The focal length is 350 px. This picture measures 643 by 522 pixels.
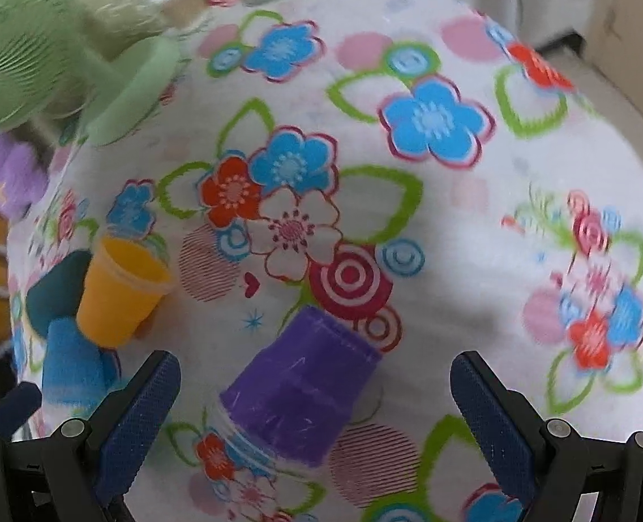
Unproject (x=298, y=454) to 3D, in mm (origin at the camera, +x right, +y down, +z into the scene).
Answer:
(-11, 94, 150)

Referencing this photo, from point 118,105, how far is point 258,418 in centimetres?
39.4

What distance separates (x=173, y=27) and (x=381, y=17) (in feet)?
0.94

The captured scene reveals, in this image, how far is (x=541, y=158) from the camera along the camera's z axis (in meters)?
0.20

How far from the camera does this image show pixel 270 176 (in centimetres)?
26.2

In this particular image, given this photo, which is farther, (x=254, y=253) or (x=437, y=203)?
(x=254, y=253)

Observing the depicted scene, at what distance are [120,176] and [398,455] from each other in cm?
37.3

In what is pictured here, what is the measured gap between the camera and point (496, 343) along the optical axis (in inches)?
7.27

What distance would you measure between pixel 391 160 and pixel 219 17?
1.066 ft

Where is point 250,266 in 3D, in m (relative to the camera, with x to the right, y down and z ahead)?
(-0.051, 0.004, 0.248)

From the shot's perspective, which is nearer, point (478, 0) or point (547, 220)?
point (547, 220)

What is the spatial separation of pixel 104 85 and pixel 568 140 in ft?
1.61

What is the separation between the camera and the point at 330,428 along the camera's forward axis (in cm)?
16.2

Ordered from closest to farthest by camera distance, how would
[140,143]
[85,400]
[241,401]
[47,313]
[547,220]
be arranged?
[241,401] < [547,220] < [85,400] < [47,313] < [140,143]

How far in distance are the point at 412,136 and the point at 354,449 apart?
0.22m

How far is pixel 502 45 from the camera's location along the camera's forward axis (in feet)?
0.74

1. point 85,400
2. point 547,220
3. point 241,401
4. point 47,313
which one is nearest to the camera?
point 241,401

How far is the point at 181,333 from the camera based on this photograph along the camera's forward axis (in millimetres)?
256

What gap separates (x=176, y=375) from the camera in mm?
110

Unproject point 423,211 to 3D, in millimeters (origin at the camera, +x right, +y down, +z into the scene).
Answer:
(66, -32, 218)

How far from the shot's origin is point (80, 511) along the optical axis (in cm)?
4.0

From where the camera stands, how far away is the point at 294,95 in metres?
0.28

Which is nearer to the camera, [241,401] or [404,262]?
[241,401]
